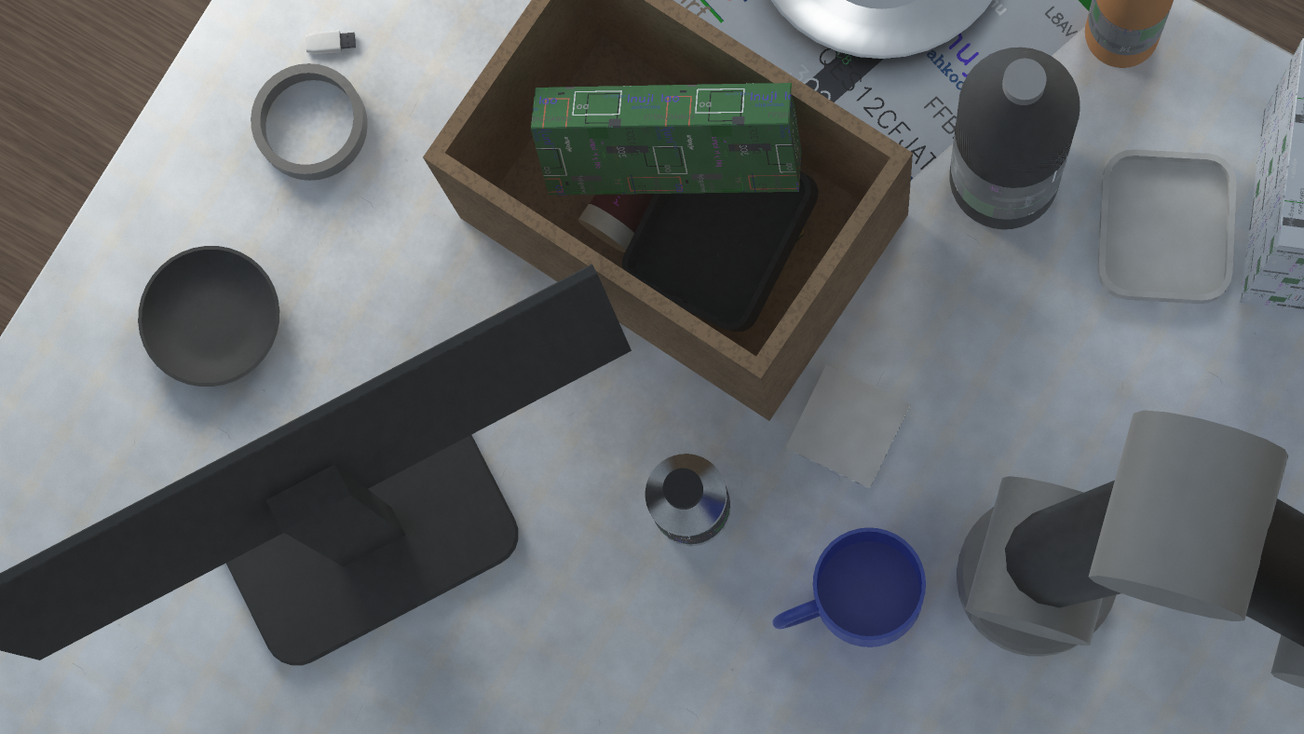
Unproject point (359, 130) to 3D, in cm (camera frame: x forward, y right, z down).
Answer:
(250.4, -23.5, -19.0)

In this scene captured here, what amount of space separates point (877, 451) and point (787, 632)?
159 millimetres

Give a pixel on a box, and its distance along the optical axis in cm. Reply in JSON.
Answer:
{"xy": [667, 139], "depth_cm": 229.2}

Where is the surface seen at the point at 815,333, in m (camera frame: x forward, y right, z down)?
(2.397, 0.126, -0.025)

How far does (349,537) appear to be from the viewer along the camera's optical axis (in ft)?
7.73

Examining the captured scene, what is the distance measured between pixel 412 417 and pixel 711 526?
29.6cm

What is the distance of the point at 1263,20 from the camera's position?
326.6 cm

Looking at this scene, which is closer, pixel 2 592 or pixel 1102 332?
pixel 2 592

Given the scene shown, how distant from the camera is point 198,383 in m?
2.48

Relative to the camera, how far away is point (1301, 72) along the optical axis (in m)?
2.25

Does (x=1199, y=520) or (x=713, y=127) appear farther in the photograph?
(x=713, y=127)

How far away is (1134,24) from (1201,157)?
5.96 inches

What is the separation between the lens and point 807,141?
2.40 m

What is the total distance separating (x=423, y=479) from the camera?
2470 mm

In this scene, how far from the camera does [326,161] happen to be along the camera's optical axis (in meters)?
2.50

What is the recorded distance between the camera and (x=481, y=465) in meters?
2.47

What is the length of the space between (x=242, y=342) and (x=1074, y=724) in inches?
28.63

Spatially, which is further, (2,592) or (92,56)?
(92,56)
